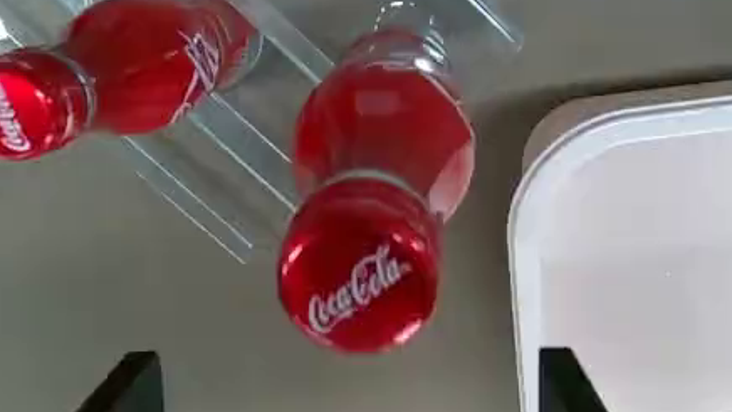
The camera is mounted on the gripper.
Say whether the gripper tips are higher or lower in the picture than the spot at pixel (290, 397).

higher

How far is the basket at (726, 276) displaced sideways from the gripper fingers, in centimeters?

24.2 centimeters to the right

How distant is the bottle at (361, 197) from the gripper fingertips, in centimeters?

around 5.8 centimeters

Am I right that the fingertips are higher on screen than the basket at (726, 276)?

no

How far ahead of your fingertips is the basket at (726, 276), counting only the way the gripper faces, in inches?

around 11.5 inches

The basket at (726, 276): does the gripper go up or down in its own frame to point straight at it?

down

